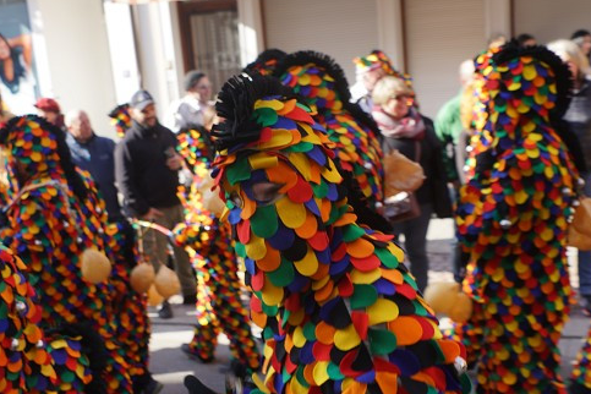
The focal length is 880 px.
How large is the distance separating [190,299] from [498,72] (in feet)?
14.8

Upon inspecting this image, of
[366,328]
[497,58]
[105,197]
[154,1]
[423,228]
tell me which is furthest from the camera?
[154,1]

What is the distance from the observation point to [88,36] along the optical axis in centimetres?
1346

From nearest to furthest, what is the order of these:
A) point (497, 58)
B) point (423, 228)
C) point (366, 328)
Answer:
point (366, 328) → point (497, 58) → point (423, 228)

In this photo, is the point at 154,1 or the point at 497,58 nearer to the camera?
the point at 497,58

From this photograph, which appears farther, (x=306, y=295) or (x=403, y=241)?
(x=403, y=241)

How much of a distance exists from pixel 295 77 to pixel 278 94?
2.29m

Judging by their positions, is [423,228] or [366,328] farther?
[423,228]

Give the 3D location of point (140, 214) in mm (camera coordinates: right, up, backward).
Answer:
(-1183, -138, -6644)

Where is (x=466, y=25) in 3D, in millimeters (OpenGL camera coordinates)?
(2051, 2049, -10701)

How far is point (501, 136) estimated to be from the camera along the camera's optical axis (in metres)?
3.59

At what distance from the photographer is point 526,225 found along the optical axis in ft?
11.6

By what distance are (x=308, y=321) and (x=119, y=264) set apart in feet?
10.3

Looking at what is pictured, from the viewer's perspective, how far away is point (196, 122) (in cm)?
713

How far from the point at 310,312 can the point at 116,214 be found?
533 cm

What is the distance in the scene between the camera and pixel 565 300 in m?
3.64

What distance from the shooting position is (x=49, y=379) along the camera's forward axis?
2657 millimetres

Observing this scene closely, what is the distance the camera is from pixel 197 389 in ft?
5.68

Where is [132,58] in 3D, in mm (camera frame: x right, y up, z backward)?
(-2205, 1868, -11967)

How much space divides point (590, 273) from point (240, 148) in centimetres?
500

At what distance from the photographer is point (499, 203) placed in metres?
3.52

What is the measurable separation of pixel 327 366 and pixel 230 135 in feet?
1.65

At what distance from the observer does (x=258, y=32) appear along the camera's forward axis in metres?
11.7
